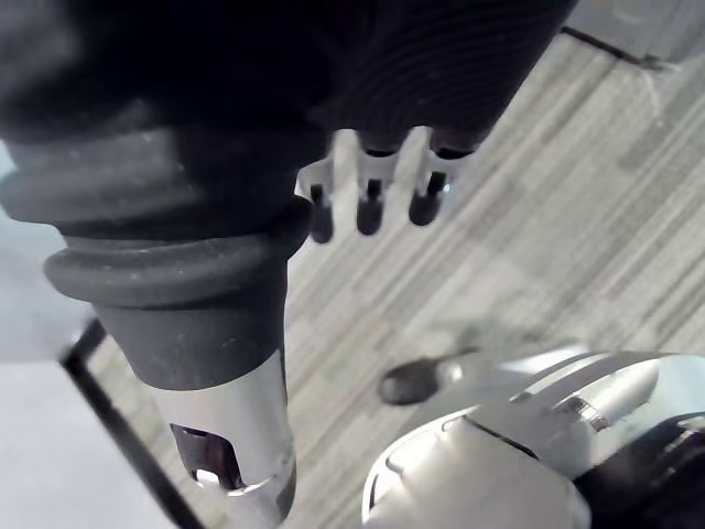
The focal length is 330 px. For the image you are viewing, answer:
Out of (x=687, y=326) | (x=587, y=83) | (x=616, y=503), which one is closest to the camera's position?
(x=616, y=503)

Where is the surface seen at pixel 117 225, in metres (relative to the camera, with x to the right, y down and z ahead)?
(-0.036, -0.008, 0.053)

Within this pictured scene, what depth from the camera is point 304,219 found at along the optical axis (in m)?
0.069

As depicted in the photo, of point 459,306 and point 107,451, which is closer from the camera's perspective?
point 459,306

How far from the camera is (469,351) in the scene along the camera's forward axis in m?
0.530

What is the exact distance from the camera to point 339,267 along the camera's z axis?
2.060 ft

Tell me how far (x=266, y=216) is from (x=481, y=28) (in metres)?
0.055

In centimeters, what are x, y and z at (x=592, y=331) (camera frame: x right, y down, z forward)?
(35.9, 7.7, 48.3)

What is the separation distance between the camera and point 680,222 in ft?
1.542

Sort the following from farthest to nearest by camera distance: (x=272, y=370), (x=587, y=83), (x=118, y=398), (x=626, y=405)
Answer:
(x=118, y=398), (x=587, y=83), (x=626, y=405), (x=272, y=370)

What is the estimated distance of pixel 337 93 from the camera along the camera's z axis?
0.210 ft

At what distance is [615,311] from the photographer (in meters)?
0.478

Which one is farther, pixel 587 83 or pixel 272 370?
pixel 587 83

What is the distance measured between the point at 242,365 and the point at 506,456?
0.433 ft

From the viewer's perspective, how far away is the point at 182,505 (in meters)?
0.658

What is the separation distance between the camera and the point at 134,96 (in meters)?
0.043

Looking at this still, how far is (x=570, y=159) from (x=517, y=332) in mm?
289

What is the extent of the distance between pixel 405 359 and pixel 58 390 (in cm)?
72.2

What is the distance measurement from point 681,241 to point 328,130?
2.042 ft

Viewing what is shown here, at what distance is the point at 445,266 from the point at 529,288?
13.0cm

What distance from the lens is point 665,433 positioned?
0.477 feet

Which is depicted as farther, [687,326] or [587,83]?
[587,83]

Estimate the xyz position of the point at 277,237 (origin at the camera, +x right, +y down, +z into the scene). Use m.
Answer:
(-0.013, -0.008, 0.063)
